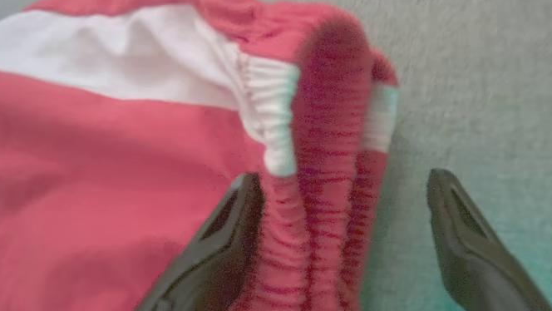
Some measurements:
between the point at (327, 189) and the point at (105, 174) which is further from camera the point at (105, 174)
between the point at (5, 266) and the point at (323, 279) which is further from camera the point at (5, 266)
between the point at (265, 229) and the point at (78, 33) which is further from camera the point at (78, 33)
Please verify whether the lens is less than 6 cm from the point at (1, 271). no
